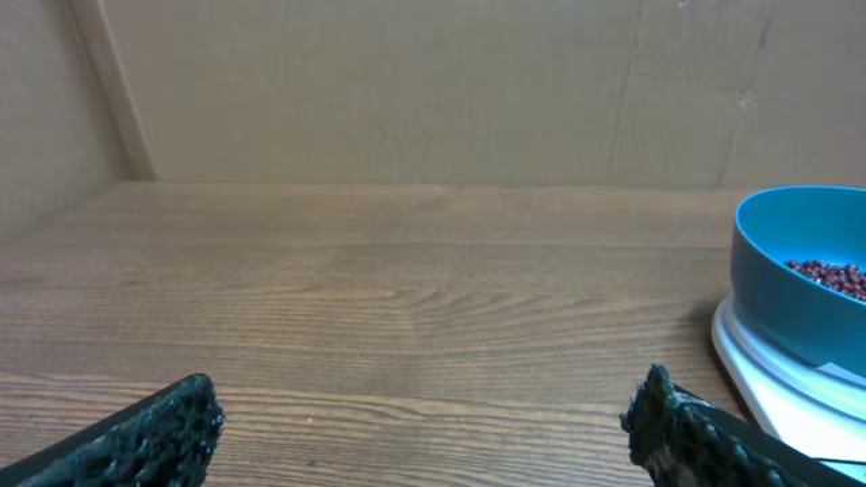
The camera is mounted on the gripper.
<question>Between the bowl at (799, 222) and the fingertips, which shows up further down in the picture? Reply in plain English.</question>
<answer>The fingertips are further down in the picture.</answer>
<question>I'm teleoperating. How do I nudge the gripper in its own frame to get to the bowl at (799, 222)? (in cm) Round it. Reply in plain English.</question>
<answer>The fingertips will meet the bowl at (799, 222) after a gripper-frame move of 28 cm right, 6 cm down and 24 cm forward.</answer>
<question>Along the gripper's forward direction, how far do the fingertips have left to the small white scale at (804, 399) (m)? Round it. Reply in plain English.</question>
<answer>Measured along the approach axis, the fingertips are short of the small white scale at (804, 399) by 0.12 m.</answer>
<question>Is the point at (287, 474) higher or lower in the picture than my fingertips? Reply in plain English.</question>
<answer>The point at (287, 474) is lower in the picture.</answer>
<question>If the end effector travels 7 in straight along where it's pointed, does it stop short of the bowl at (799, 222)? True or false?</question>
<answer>true</answer>
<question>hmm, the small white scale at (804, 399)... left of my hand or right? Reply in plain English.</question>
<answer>To reach the small white scale at (804, 399), the hand has to go right.</answer>
